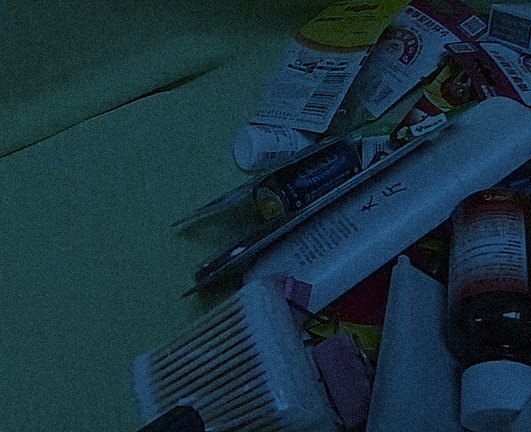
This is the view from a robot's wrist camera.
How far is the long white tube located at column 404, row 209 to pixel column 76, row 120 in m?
Roughly 0.27 m.
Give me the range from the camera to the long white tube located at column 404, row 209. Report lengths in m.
The long white tube located at column 404, row 209 sits about 0.25 m away.
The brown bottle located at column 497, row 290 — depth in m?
0.21 m, roughly.
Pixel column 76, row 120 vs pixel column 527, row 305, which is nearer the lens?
Going with pixel column 527, row 305.
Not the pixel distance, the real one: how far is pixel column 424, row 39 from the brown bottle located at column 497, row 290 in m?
About 0.22 m apart.
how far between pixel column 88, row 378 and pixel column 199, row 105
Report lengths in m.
Close to 0.21 m.
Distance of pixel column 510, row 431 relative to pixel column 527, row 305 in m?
Around 0.05 m, point to point.
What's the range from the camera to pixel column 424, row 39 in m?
Close to 0.37 m.
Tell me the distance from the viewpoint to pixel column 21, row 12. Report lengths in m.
It's roughly 0.35 m from the lens.
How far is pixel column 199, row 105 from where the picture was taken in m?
Roughly 0.41 m.
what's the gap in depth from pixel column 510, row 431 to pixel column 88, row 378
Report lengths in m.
My estimate is 0.10 m.
